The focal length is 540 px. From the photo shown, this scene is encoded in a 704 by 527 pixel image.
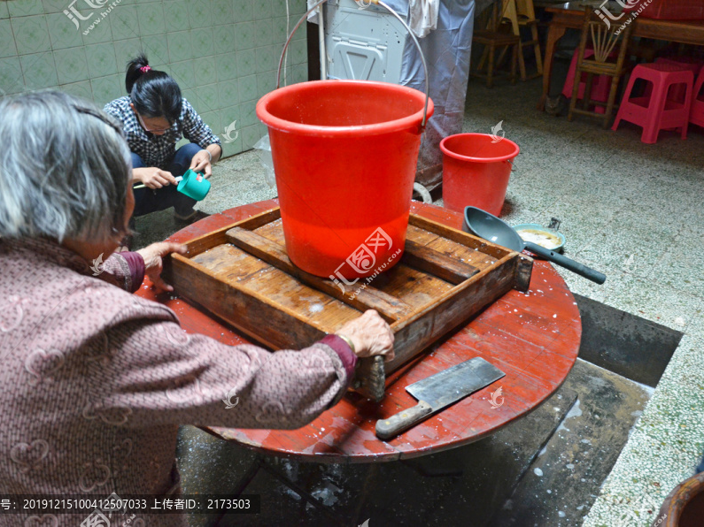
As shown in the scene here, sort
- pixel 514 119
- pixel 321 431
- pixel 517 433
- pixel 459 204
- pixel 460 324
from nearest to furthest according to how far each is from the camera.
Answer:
pixel 321 431, pixel 460 324, pixel 517 433, pixel 459 204, pixel 514 119

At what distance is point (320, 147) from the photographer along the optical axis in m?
1.38

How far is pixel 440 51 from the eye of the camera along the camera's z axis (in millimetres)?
3737

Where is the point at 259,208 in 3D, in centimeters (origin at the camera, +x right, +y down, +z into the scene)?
(-37, -22, 222)

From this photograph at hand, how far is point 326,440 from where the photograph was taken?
48.2 inches

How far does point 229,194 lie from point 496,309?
10.1 feet

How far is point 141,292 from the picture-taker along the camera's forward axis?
5.61ft

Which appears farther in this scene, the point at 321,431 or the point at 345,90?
the point at 345,90

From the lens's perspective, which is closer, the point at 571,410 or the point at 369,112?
the point at 369,112

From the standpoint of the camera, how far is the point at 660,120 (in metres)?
5.24

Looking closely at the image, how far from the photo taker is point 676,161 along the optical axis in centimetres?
489

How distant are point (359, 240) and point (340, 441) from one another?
1.91 feet

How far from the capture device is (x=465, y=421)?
1.27 m

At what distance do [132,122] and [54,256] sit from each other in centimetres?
243

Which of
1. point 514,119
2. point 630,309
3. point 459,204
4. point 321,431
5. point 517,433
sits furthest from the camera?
point 514,119

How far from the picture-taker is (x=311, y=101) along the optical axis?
1747mm

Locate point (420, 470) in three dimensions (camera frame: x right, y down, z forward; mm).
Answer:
(260, 790, 2067)

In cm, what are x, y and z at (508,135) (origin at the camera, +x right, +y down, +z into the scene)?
(159, -130, 548)

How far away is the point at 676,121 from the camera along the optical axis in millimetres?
5358

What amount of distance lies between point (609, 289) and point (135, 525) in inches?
108

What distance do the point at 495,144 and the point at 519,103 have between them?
2.88 metres

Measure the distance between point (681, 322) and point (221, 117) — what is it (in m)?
3.81

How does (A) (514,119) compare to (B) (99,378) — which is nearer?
(B) (99,378)
